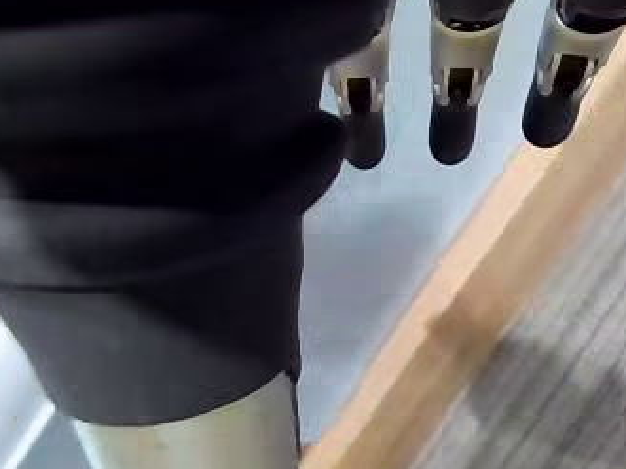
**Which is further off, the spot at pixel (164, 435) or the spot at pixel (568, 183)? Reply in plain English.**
Measured from the camera, the farther of the spot at pixel (164, 435) and the spot at pixel (568, 183) is the spot at pixel (568, 183).

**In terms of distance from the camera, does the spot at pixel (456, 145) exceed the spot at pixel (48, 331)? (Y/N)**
Y.

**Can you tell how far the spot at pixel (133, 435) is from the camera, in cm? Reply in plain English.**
The distance between the camera and the spot at pixel (133, 435) comes out to 6.2 cm.

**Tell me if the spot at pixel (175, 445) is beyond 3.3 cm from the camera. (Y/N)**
Y.

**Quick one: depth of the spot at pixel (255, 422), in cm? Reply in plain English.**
The image puts the spot at pixel (255, 422) at a depth of 6.5 cm.

